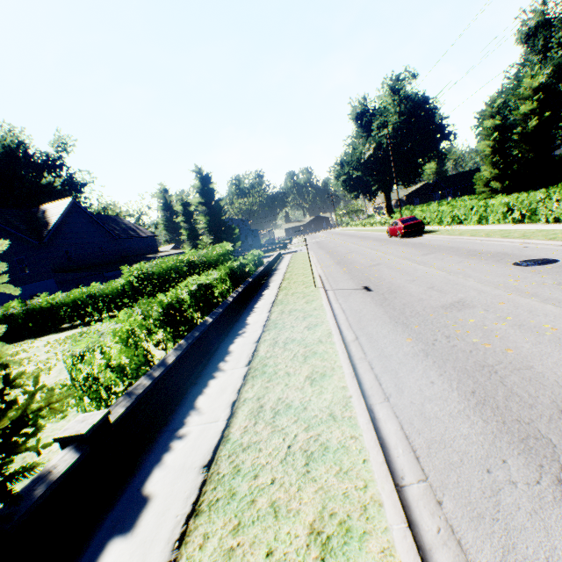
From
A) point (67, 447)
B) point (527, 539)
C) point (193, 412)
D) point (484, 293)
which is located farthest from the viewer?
point (484, 293)

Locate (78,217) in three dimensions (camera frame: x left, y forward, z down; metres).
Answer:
(21.86, 30.34, -6.87)

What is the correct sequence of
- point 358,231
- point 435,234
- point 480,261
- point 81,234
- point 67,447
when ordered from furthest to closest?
point 358,231, point 81,234, point 435,234, point 480,261, point 67,447

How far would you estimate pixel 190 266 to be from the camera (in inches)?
696

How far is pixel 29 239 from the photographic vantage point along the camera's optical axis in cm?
2497

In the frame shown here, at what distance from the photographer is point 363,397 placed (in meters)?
4.39

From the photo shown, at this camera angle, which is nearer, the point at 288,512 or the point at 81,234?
the point at 288,512

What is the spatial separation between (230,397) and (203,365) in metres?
1.93

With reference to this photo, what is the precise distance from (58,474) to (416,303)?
7993 millimetres

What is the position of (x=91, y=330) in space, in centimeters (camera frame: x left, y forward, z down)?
(375, 556, 98)

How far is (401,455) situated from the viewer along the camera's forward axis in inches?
127

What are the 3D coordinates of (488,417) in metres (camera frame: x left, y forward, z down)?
(-2.54, 3.44, 1.67)

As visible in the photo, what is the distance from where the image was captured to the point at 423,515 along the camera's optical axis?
2.55m

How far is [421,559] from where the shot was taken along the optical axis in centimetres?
224

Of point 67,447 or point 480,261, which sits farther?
point 480,261

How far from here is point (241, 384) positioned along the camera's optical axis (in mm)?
5465

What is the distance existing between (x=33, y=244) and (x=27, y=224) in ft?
10.6

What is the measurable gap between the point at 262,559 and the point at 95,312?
19552mm

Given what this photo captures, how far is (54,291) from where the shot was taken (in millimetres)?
26172

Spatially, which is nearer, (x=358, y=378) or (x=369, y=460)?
(x=369, y=460)

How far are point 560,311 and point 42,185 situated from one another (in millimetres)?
48410

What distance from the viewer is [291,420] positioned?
160 inches

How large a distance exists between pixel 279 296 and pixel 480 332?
7907 millimetres
